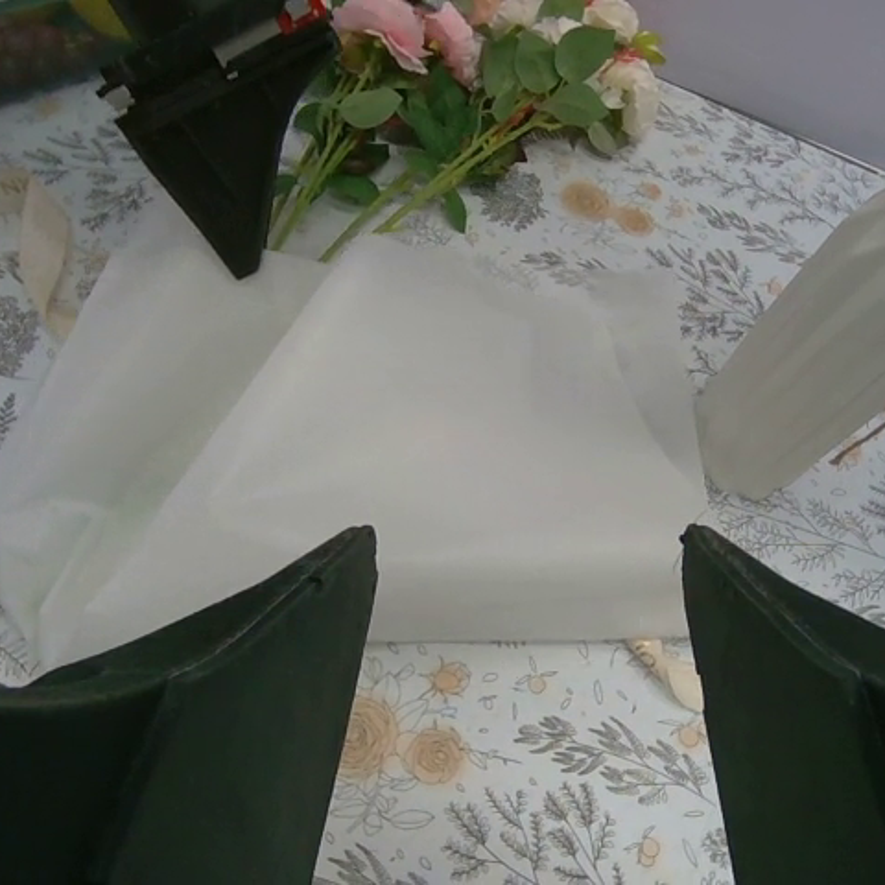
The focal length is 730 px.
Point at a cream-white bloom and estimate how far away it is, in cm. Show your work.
Pixel: (629, 82)
Opposite edges: (618, 106), (656, 80)
Size in the image = sqrt((656 - 618)^2 + (106 - 80)^2) = 46 px
Physical size: about 3.7 cm
Distance from the camera = focal length * physical size / size in the image = 730 * 3.7 / 46 = 58.7 cm
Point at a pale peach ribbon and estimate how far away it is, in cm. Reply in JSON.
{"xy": [10, 192], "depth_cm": 46.0}
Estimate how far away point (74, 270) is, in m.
0.45
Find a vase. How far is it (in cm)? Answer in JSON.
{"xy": [850, 336], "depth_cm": 32.9}
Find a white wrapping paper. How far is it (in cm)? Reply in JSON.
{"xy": [137, 502], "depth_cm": 36.6}
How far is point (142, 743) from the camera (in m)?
0.06
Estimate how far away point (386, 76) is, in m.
0.52
